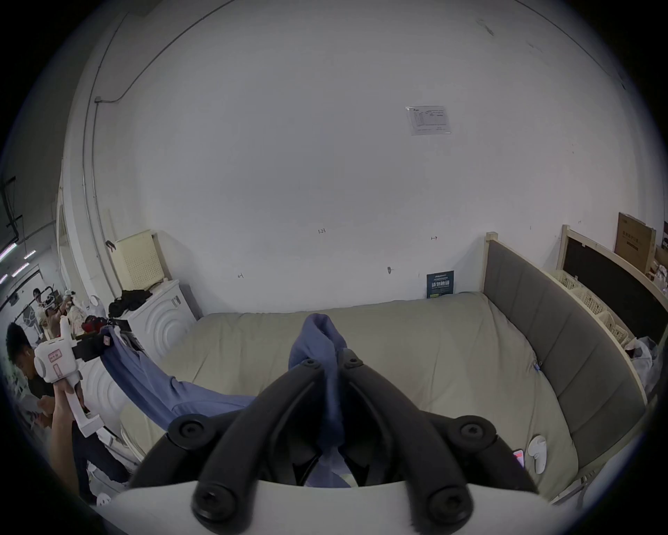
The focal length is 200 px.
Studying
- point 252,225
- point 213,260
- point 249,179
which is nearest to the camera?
point 249,179

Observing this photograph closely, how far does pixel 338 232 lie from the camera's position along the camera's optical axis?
106.7 cm

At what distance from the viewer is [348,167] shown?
926 millimetres

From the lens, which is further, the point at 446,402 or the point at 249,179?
the point at 249,179

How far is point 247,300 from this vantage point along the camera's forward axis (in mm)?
1353

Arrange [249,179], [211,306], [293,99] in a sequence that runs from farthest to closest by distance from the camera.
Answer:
[211,306] > [249,179] > [293,99]

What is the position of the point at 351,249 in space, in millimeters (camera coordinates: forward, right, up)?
(1092, 99, 103)

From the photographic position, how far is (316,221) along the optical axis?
3.479ft

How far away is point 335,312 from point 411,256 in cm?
55.0

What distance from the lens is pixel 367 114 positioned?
0.795 m

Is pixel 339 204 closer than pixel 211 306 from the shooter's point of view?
Yes

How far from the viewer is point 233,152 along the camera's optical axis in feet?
3.135

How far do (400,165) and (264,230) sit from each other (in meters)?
0.843

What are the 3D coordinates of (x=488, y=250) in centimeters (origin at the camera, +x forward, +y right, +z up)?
(87.8, 85.6, 9.5)

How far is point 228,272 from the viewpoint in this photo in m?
1.289

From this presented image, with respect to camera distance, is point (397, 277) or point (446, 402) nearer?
point (446, 402)

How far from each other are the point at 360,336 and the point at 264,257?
75.0cm

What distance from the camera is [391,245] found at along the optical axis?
1.051m

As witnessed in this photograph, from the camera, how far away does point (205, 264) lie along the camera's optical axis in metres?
1.299

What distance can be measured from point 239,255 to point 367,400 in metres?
1.327

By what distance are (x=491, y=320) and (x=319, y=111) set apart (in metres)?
1.341

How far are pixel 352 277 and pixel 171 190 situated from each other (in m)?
1.505

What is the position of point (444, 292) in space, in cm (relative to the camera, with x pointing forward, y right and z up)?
(110.5, 68.8, -15.1)
